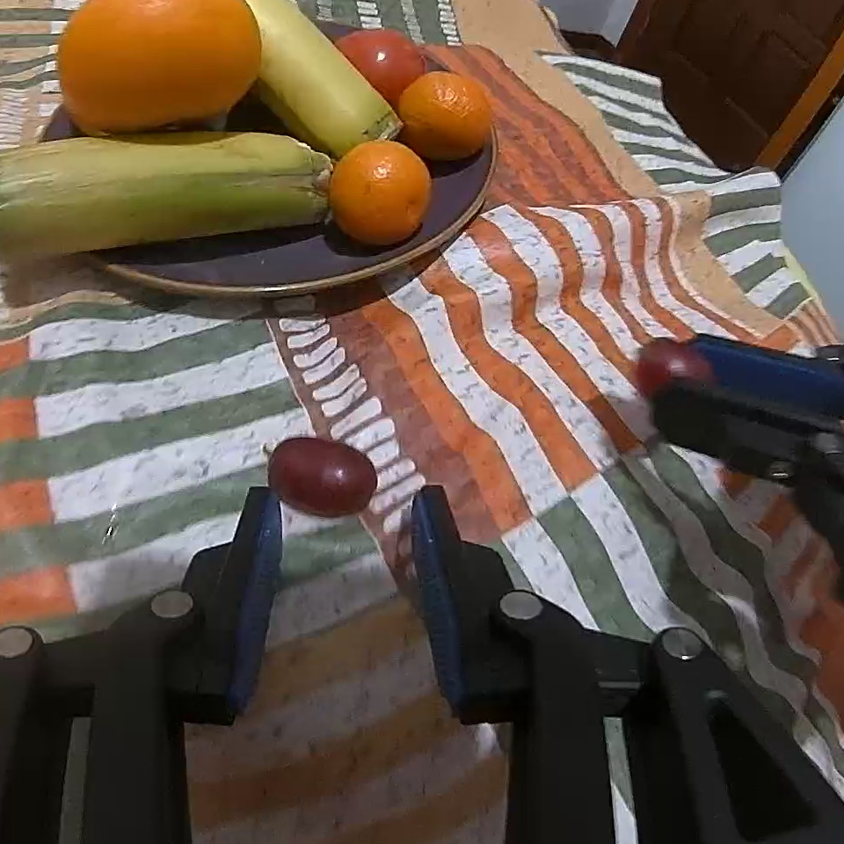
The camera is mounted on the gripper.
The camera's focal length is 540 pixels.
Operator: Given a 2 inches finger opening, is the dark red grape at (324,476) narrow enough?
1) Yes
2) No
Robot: 1)
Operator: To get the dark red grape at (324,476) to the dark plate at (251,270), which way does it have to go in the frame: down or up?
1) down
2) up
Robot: 2)
